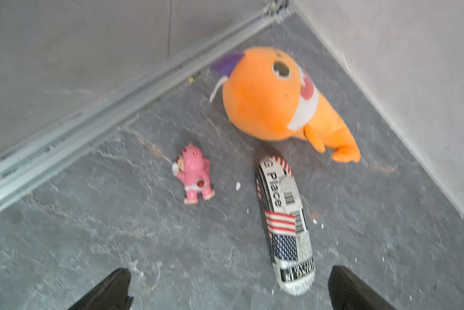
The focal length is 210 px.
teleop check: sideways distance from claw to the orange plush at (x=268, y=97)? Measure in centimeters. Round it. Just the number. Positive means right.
+4
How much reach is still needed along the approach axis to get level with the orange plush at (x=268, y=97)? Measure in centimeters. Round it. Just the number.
16
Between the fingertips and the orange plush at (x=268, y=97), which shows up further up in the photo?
the orange plush at (x=268, y=97)
